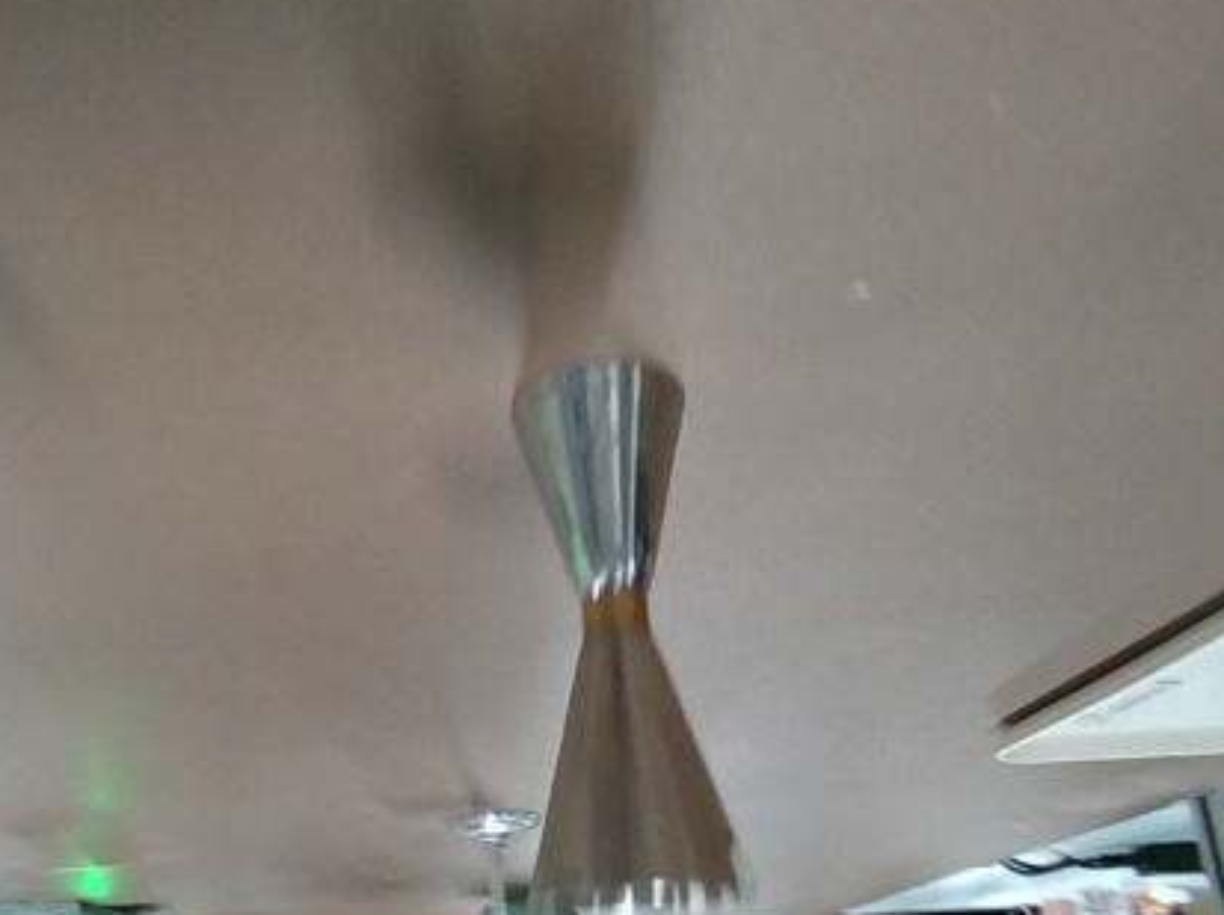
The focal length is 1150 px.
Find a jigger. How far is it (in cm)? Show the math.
Pixel: (609, 652)
Edges: (615, 359), (636, 909)
Apparent size = sqrt((636 - 615)**2 + (909 - 359)**2) = 550 px
Actual size ~ 11.8 cm
Depth = focal length * actual size / apparent size = 1150 * 11.8 / 550 = 24.7 cm
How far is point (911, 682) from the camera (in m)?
0.508
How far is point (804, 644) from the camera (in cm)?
44.8
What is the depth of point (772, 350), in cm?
24.9
